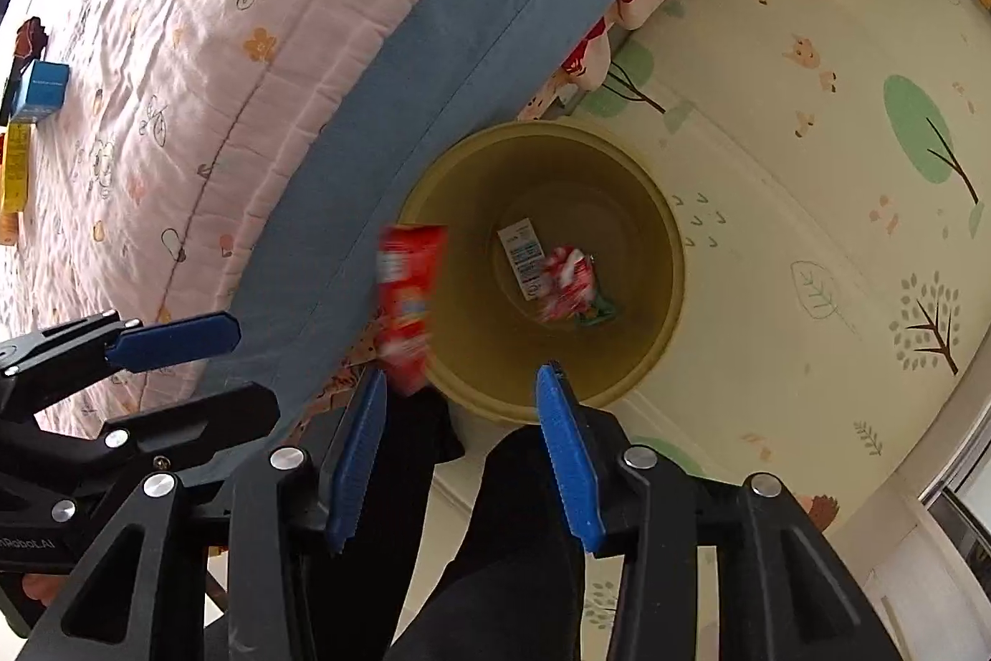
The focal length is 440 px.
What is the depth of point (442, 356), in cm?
44.8
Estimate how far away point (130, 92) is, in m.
0.219
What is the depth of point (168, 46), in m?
0.196
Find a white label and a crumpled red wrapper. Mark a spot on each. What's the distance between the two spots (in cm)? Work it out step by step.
White label: at (521, 251), depth ≈ 62.8 cm
Crumpled red wrapper: at (567, 287), depth ≈ 60.3 cm
Difference across the image ≈ 8.1 cm
Depth difference = 62.8 − 60.3 = 2.5 cm
Straight-line distance = √(difference across the image² + depth difference²) = √(8.1² + 2.5²) = 8.5 cm
